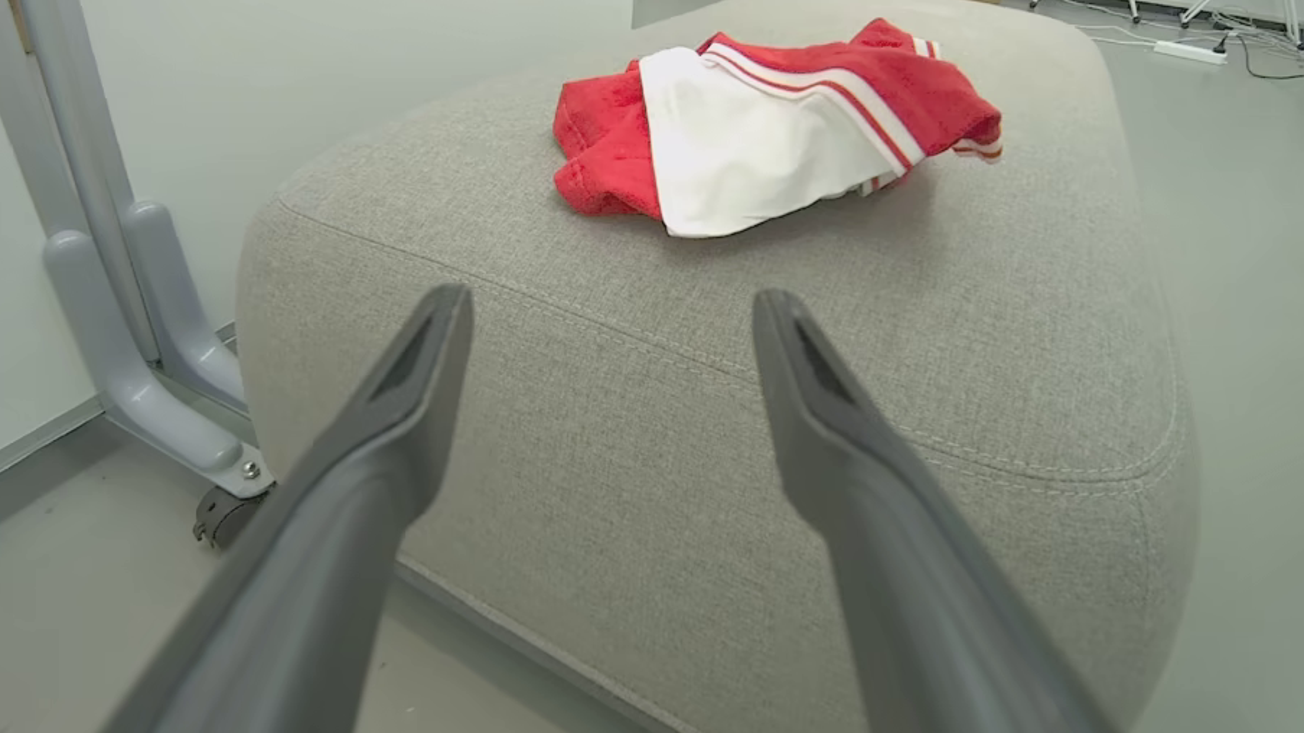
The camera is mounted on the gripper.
- How long is the cloth at pixel (740,130), measured along its longest visible side?
[A] 30 cm [B] 20 cm
- B
- How far away from the viewer does the cloth at pixel (740,130) sit?
[A] 52 cm [B] 74 cm [C] 37 cm [D] 104 cm
- C
